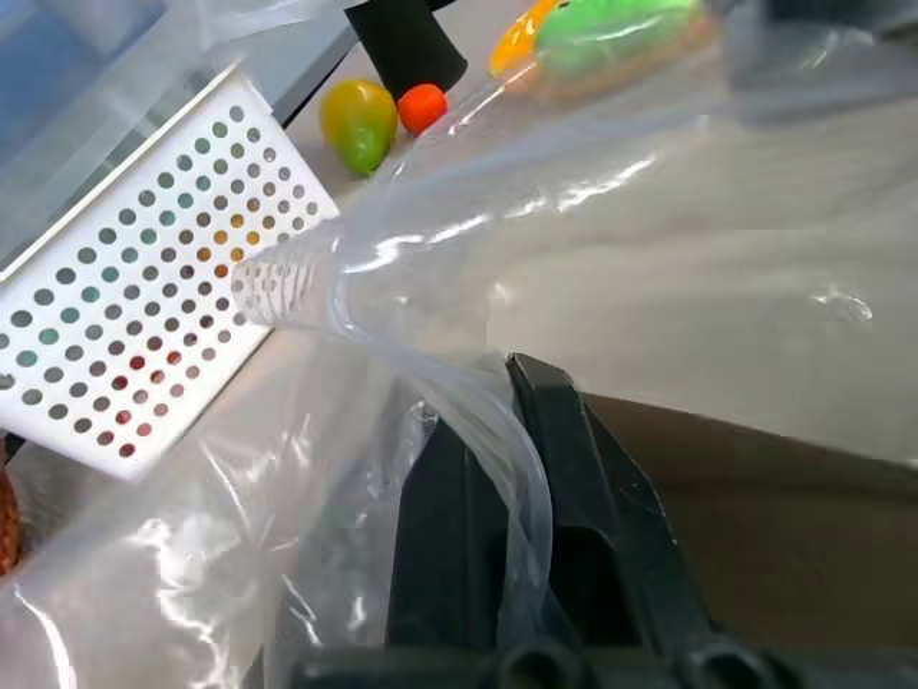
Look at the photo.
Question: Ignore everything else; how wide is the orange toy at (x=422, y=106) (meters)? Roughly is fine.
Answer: 0.04

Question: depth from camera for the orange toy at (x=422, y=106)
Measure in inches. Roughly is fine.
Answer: 18

